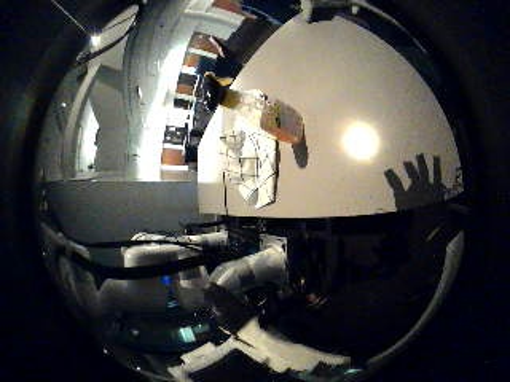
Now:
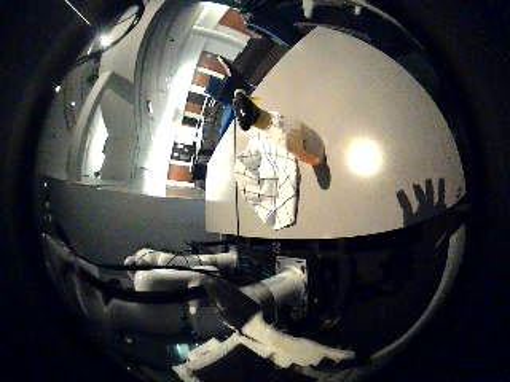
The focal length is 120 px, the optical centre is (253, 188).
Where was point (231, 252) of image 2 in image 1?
[223, 231]
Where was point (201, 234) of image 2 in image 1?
[196, 216]
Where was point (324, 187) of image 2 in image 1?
[302, 165]
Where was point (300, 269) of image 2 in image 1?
[281, 247]
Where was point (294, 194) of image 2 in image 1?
[273, 173]
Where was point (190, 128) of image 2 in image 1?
[182, 110]
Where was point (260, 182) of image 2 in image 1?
[241, 161]
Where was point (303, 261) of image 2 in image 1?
[283, 239]
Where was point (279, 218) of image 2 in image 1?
[260, 197]
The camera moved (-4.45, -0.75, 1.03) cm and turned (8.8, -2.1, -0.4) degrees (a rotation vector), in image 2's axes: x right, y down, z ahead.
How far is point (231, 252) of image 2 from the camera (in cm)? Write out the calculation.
Same point in image 1: (223, 231)
Lens distortion: too large to triangulate
Estimated depth ≈ 70.3 cm
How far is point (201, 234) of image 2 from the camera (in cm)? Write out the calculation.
Same point in image 1: (196, 216)
Lens distortion: too large to triangulate
Estimated depth ≈ 215.8 cm
